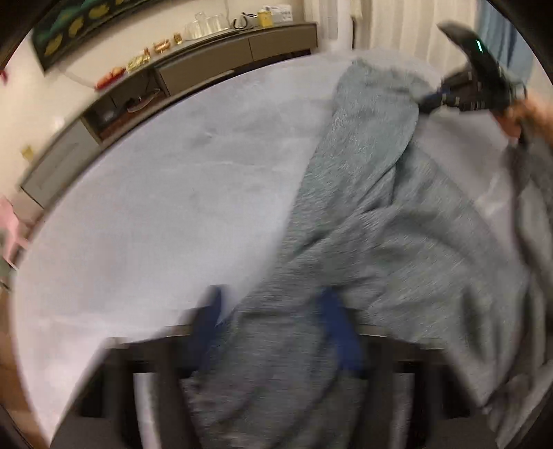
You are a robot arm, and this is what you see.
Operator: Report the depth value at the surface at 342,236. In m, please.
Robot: About 0.13 m.
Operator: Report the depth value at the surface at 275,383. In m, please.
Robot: About 0.10 m.
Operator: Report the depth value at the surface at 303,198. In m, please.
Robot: About 0.16 m.
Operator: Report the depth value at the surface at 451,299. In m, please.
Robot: About 0.11 m.
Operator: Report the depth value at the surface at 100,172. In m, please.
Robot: About 0.22 m.
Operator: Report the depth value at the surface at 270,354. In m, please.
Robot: About 0.11 m.
